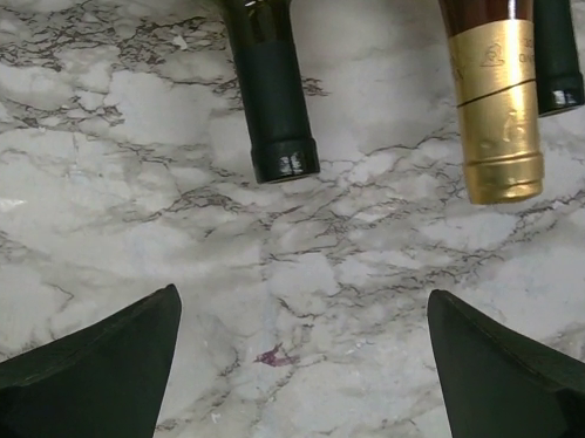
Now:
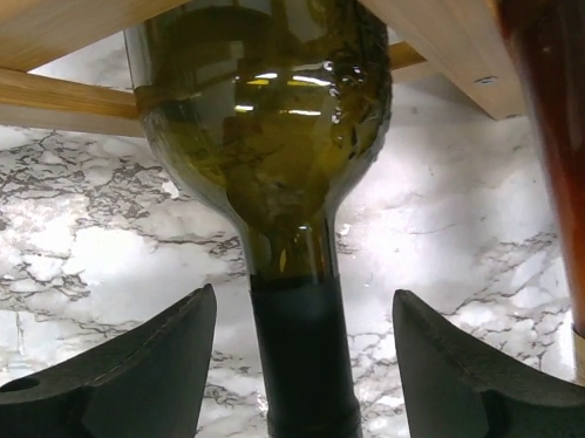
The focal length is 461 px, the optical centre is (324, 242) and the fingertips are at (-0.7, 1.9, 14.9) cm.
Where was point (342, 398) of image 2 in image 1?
[301, 123]
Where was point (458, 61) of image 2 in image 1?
out of view
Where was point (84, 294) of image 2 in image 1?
[121, 121]
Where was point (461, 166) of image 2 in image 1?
[415, 27]
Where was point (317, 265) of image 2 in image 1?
[276, 26]
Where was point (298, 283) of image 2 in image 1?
[263, 38]
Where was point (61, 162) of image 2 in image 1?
[97, 20]
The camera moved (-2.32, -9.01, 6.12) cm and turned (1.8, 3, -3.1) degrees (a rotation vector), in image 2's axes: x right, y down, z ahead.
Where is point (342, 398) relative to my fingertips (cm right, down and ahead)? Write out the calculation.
Same point in image 1: (301, 123)
Lens distortion: small
Without the rotation = (301, 123) rotated by (-1.8, -3, 3.1) degrees = (283, 136)
Parallax in y = 136 - 398 = -262 px
Pixels from centre = 136 - 242 = -106 px
Depth = (focal length * move down - pixels from centre * move ahead) / parallax = (461 * (-9.01) - (-106) * 6.12) / (-262) = (-4153.61 - (-648.72)) / (-262) = -3504.89 / (-262) = 13.4 cm
Right of the camera = (x - centre x) * depth / focal length = (342 - 324) * 13.4 / 461 = 0.5 cm
Down from the camera = (y - centre y) * depth / focal length = (398 - 242) * 13.4 / 461 = 4.5 cm
Offset = (right, down, depth) - fingertips = (0.5, 4.5, 13.4) - (-0.7, 1.9, 14.9) = (1.2, 2.6, -1.5) cm
If I closed now, would that point be between the fingertips? maybe
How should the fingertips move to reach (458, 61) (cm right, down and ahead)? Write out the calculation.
Same point in image 1: out of view, so can't triangulate
Estimated depth: about 13.6 cm
Right of the camera = (x - centre x) * depth / focal length = (458 - 324) * 13.6 / 461 = 4.0 cm
Down from the camera = (y - centre y) * depth / focal length = (61 - 242) * 13.6 / 461 = -5.3 cm
Offset = (right, down, depth) - fingertips = (4.0, -5.3, 13.6) - (-0.7, 1.9, 14.9) = (4.7, -7.2, -1.3) cm
If I closed now, would that point be between the fingertips? no
